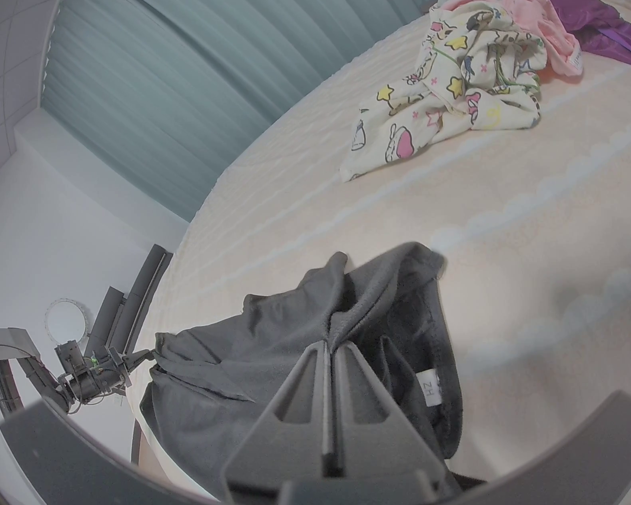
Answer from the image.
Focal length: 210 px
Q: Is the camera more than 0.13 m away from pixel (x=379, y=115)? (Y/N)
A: Y
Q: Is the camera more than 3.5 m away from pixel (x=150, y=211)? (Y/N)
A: N
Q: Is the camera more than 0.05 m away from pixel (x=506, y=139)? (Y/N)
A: Y
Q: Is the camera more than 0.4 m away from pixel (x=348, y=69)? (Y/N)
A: Y
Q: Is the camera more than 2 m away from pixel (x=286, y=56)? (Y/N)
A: N
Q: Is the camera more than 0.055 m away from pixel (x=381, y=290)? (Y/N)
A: Y
